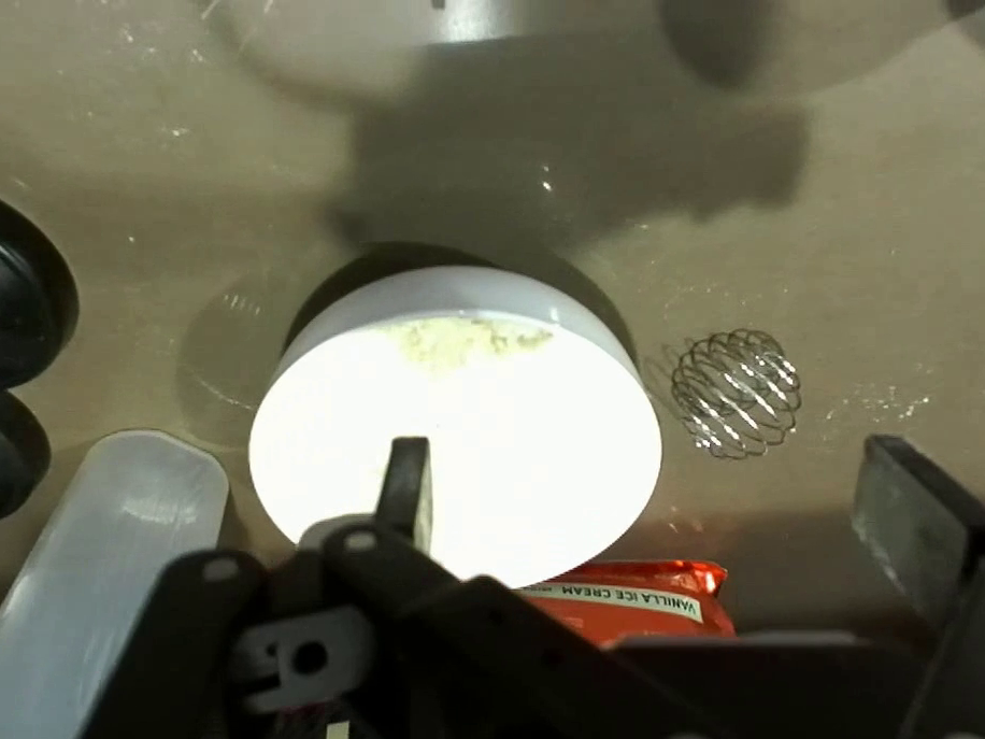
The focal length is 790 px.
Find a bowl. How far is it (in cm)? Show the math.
Position in the image: (517, 452)
Edges: (271, 379), (660, 460)
Apparent size = √((660 - 271)² + (460 - 379)²) = 397 px
Real size ≈ 15.3 cm
Distance = focal length · real size / apparent size = 790 · 15.3 / 397 = 30.4 cm
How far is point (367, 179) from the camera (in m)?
0.307
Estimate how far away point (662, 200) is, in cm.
31.9
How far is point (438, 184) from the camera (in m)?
0.310
